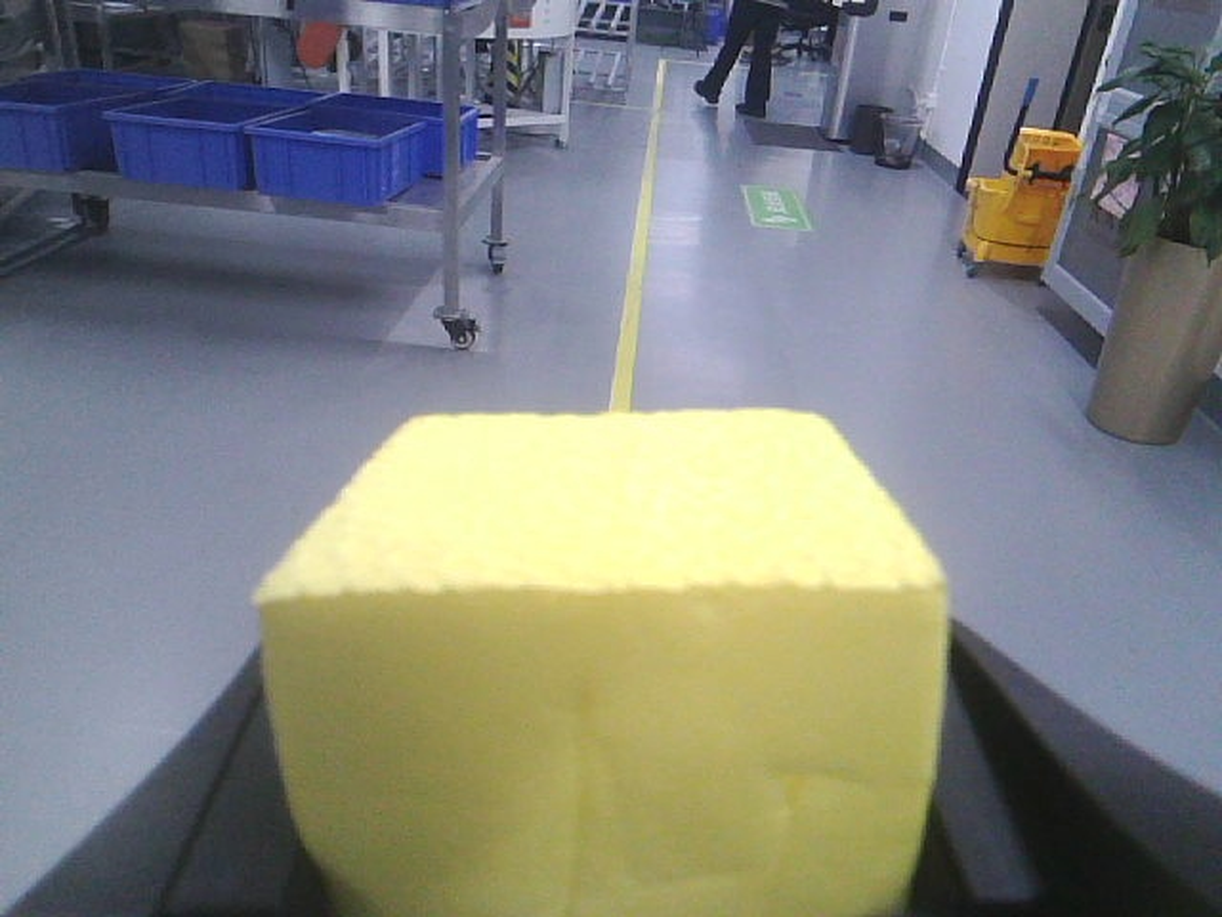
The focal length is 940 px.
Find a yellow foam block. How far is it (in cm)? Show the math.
Position in the image: (604, 574)
Opposite edges: (262, 662), (946, 662)
Size in pixels = 946 - 262 = 684 px
Real size ≈ 5.6 cm
Distance = focal length × real size / size in pixels = 940 × 5.6 / 684 = 7.7 cm
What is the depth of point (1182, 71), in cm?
229.4
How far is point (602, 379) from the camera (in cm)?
254.7
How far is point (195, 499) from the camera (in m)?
1.886
